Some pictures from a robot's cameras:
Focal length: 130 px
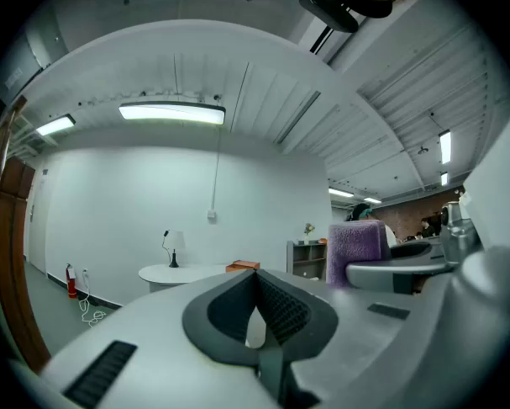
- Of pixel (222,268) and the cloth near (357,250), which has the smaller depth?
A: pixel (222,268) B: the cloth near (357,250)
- B: the cloth near (357,250)
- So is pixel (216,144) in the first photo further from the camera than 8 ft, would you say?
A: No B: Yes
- A: No
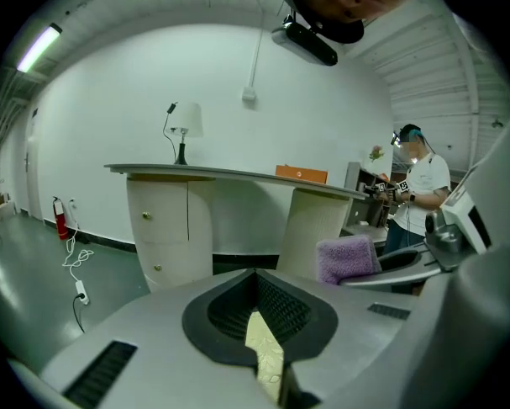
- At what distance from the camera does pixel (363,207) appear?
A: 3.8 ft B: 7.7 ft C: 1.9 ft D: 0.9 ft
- A: 3.8 ft
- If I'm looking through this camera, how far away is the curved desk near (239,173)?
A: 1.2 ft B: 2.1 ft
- A: 1.2 ft
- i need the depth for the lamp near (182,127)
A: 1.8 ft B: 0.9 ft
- A: 1.8 ft
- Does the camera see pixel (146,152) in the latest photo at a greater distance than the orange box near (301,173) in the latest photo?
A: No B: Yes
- B: Yes
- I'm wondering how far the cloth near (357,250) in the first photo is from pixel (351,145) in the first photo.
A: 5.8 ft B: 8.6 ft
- B: 8.6 ft
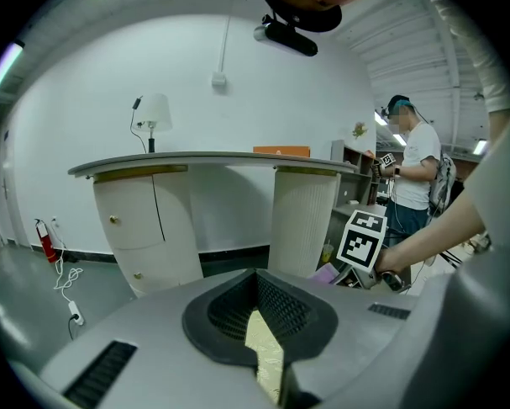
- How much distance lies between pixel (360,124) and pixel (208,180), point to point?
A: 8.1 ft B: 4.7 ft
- B: 4.7 ft
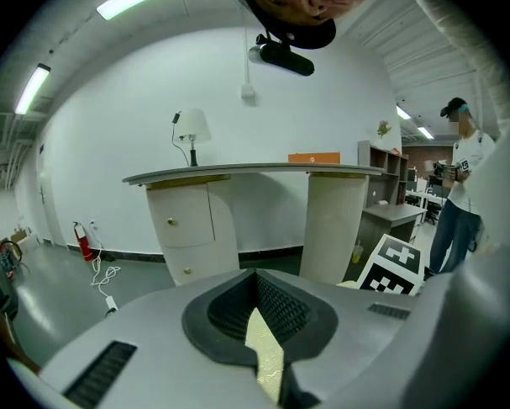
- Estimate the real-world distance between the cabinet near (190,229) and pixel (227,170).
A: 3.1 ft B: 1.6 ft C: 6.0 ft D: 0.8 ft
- D: 0.8 ft
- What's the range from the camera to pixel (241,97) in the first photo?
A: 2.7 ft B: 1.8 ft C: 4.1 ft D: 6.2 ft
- C: 4.1 ft
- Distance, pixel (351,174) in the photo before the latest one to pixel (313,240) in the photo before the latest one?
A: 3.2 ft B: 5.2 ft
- A: 3.2 ft
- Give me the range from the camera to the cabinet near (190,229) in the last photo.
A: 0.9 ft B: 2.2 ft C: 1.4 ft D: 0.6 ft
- C: 1.4 ft
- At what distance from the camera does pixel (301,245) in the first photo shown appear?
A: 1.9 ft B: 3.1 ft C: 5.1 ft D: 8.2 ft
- C: 5.1 ft
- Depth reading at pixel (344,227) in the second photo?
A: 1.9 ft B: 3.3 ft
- B: 3.3 ft
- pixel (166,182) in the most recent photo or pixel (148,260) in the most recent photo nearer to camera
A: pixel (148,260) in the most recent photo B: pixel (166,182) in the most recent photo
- B: pixel (166,182) in the most recent photo
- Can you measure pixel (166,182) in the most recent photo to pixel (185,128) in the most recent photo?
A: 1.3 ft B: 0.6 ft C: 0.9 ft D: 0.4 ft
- A: 1.3 ft
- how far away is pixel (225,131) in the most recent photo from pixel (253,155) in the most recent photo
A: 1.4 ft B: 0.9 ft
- B: 0.9 ft
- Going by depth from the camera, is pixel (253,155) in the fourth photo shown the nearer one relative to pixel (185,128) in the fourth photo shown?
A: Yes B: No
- B: No
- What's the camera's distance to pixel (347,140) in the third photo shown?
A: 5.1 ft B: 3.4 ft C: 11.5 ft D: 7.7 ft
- B: 3.4 ft
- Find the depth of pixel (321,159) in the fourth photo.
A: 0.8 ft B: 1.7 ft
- B: 1.7 ft
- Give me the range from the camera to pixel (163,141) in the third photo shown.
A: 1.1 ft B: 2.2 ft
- B: 2.2 ft
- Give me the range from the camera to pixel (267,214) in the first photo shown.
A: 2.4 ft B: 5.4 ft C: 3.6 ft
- B: 5.4 ft
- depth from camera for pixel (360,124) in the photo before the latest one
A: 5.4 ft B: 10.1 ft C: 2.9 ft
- C: 2.9 ft
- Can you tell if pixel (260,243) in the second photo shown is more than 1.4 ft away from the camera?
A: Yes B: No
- A: Yes
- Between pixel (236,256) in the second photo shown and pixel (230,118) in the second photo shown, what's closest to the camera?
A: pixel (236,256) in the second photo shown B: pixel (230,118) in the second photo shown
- B: pixel (230,118) in the second photo shown
